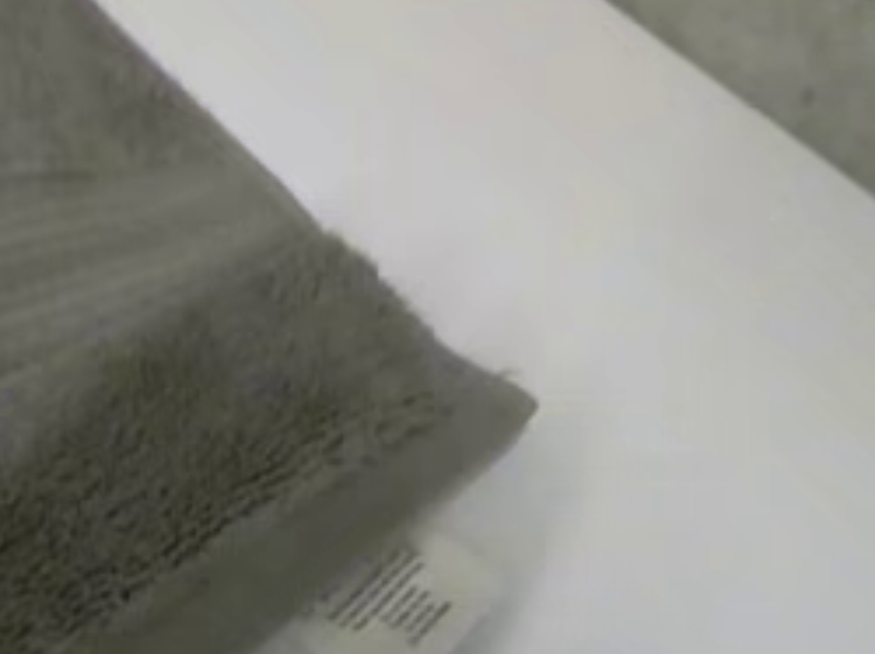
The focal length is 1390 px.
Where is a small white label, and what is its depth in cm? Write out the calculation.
Pixel: (400, 617)
Opposite edges: (366, 578), (448, 653)
Size in the image = √((448 - 366)² + (653 - 578)²) = 111 px
Actual size ≈ 2.1 cm
Distance = focal length · actual size / size in the image = 1390 · 2.1 / 111 = 26.3 cm
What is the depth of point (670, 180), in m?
0.48
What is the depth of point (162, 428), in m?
0.27
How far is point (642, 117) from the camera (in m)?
0.51
